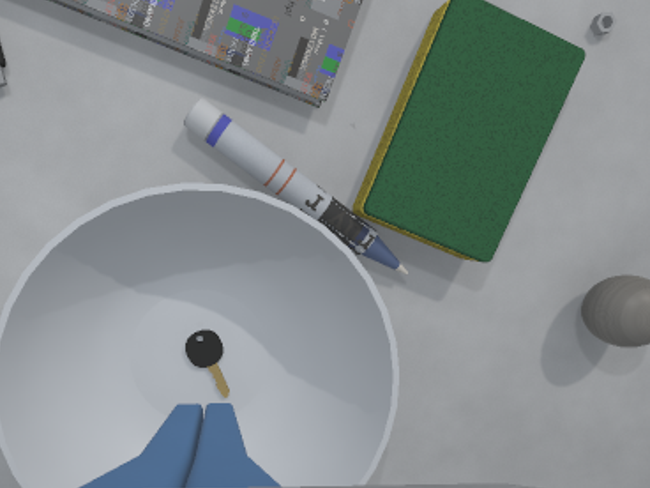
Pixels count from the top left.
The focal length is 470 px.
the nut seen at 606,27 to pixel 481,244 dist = 14 centimetres.
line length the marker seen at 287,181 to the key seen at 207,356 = 10 centimetres.
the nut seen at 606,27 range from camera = 30 centimetres.
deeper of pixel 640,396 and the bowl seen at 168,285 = Pixel 640,396.
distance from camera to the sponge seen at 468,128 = 26 centimetres.
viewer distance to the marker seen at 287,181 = 25 centimetres.
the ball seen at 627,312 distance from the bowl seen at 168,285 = 24 centimetres.
